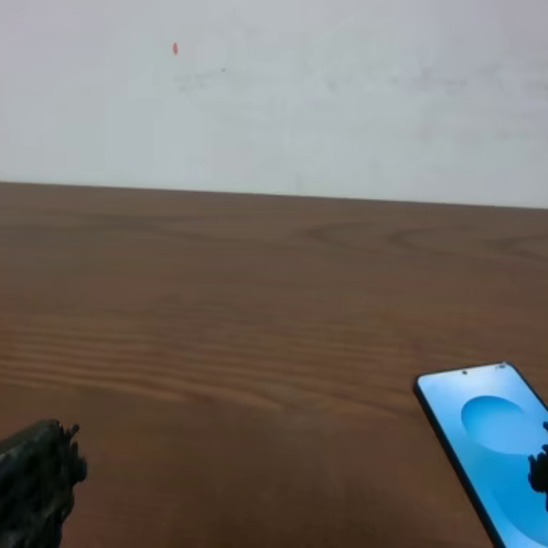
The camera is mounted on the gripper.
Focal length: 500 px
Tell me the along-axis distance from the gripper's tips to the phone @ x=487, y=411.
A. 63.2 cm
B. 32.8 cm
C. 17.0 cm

C.

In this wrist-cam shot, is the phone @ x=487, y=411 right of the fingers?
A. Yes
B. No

A.

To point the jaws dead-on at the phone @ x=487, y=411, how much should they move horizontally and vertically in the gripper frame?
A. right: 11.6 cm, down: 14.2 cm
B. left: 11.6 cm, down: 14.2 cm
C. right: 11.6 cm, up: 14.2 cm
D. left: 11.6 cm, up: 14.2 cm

A.

